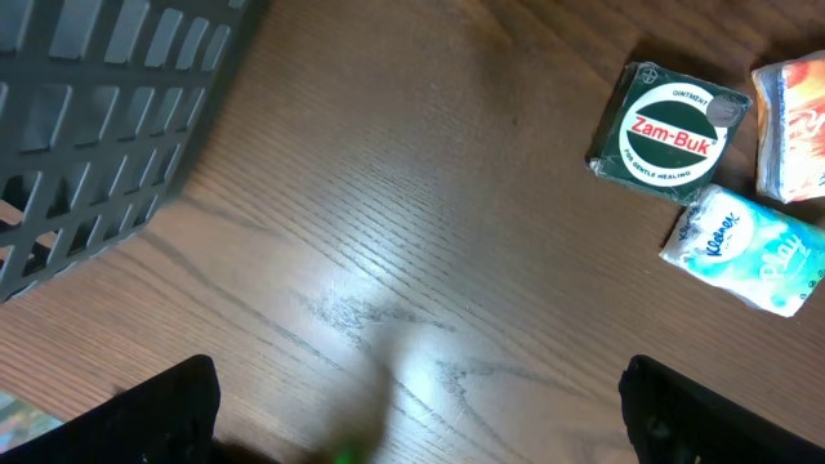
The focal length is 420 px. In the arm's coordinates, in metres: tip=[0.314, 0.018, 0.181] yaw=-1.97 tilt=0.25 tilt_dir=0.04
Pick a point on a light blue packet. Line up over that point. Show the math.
Light blue packet: at (745, 249)
Where the gripper would land: (445, 217)
Offset right in the picture ≈ 0.171 m
Offset up in the picture ≈ -0.006 m
Picture right, in the arm's axes = (cos(yaw), sin(yaw)) = (cos(-1.97), sin(-1.97)) = (-0.389, -0.921)
Picture up, in the arm's axes = (-sin(yaw), cos(yaw)) = (0.921, -0.389)
Move = offset right × picture right + offset up × picture up = 0.171 × (-0.389, -0.921) + (-0.006) × (0.921, -0.389) = (-0.072, -0.155) m
New position = tip + move = (0.314, 0.018) + (-0.072, -0.155) = (0.242, -0.137) m
Distance to move = √((-0.072)² + (-0.155)²) = 0.171 m
Lined up before the move (within 0.02 m)? 0.171 ≥ 0.02, so no
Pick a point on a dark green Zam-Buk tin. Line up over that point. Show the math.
Dark green Zam-Buk tin: at (668, 128)
Where the gripper would land: (445, 217)
Offset right in the picture ≈ 0.122 m
Offset up in the picture ≈ 0.059 m
Picture right, in the arm's axes = (cos(yaw), sin(yaw)) = (cos(-1.97), sin(-1.97)) = (-0.389, -0.921)
Picture up, in the arm's axes = (-sin(yaw), cos(yaw)) = (0.921, -0.389)
Move = offset right × picture right + offset up × picture up = 0.122 × (-0.389, -0.921) + 0.059 × (0.921, -0.389) = (0.007, -0.135) m
New position = tip + move = (0.314, 0.018) + (0.007, -0.135) = (0.321, -0.117) m
Distance to move = √(0.007² + (-0.135)²) = 0.135 m
Lined up before the move (within 0.02 m)? 0.135 ≥ 0.02, so no
